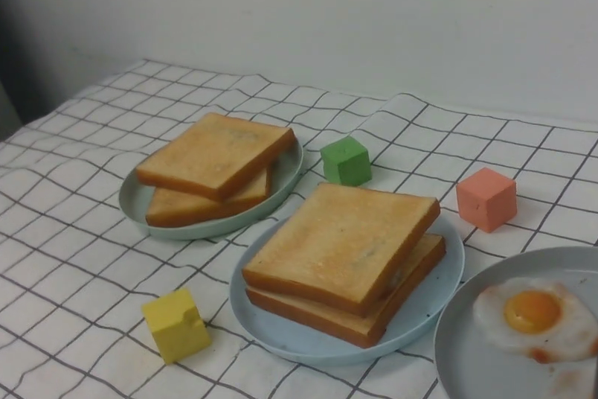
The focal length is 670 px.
If a loop walks image rows from top to bottom, which of the yellow block near (172, 318) or the pink block near (487, 202) does it hit last?
the yellow block
After a left-right flip of the image, is the yellow block near (172, 318) to the left or right of the green block near (345, 155)?
right
Does nudging the green block near (345, 155) on its right side, as the camera sees it, move it closer or farther, relative to the yellow block near (172, 318)?
closer
